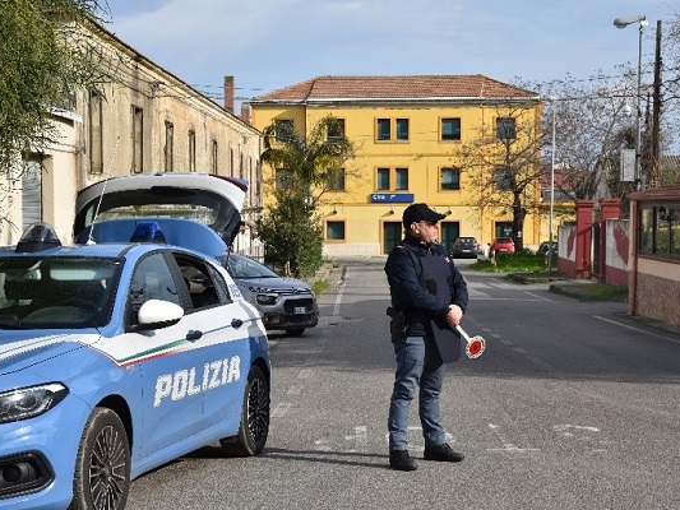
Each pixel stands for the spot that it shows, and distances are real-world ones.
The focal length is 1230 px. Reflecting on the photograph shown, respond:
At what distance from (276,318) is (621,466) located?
12650 mm

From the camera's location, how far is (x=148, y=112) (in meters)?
37.8

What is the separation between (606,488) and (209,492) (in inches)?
101

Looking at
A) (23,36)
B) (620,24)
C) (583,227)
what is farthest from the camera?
(583,227)

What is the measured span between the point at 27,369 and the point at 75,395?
0.30 m

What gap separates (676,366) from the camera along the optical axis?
57.1ft

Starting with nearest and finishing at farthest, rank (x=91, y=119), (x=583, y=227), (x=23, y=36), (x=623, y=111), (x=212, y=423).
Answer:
1. (x=212, y=423)
2. (x=23, y=36)
3. (x=91, y=119)
4. (x=583, y=227)
5. (x=623, y=111)

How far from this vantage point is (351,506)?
7.46m

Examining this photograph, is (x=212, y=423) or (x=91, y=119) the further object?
(x=91, y=119)

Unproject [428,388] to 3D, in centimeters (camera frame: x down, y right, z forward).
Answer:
(98, 65, 907)

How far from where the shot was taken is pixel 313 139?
55.4m

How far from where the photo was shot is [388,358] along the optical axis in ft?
58.8

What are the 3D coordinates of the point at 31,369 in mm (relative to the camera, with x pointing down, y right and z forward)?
(578, -1563, 6253)

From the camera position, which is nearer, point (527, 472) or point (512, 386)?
point (527, 472)

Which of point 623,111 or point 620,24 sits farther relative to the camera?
point 623,111

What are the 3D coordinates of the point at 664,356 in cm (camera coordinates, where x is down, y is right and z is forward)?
(158, 505, 1920)

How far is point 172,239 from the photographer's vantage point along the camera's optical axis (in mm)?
14064

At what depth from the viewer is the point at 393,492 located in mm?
7920

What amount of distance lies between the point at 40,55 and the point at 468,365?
815cm

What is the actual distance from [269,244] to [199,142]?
7745 mm

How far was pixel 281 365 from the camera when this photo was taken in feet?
55.3

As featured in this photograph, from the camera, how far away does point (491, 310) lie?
30904 mm

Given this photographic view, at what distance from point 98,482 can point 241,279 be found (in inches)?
596
